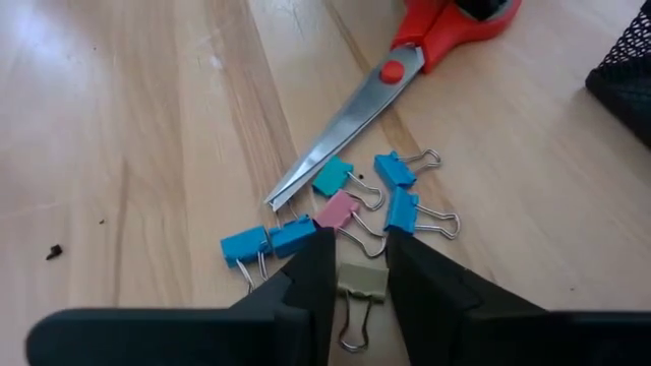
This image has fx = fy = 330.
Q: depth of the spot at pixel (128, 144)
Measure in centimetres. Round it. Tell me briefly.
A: The distance from the camera to the spot at pixel (128, 144) is 14 cm.
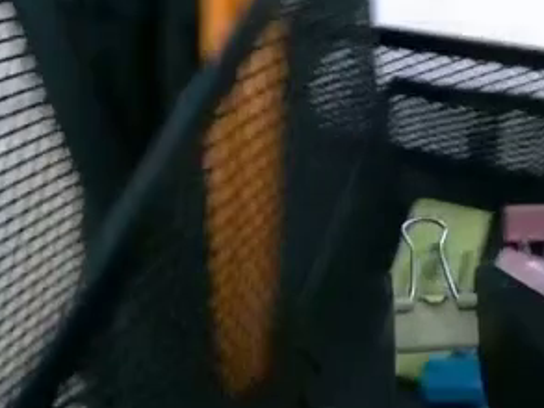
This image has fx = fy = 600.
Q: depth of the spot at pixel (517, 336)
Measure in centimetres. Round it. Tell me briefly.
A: The distance from the camera to the spot at pixel (517, 336) is 8 cm.
